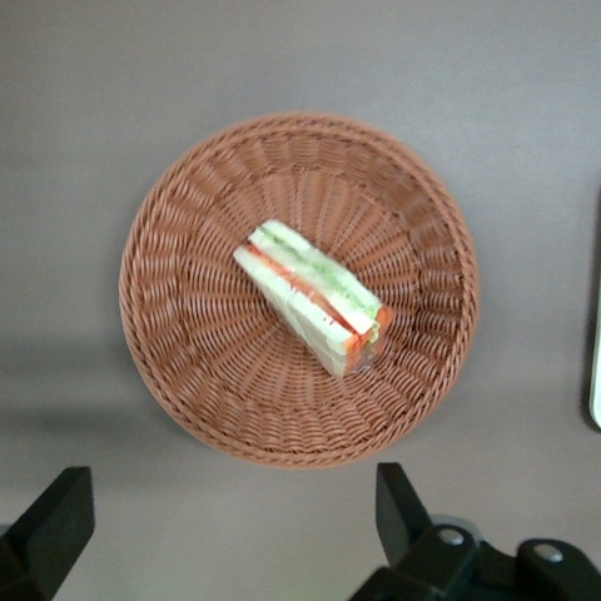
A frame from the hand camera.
Question: Where, right or left, would the round reddish-brown basket at (184, 362) be in a left-right mirrored copy of the picture?
Answer: Right

Question: The round reddish-brown basket at (184, 362) would end up on which side, right or left, if the picture were turned through 360°?
Answer: Left

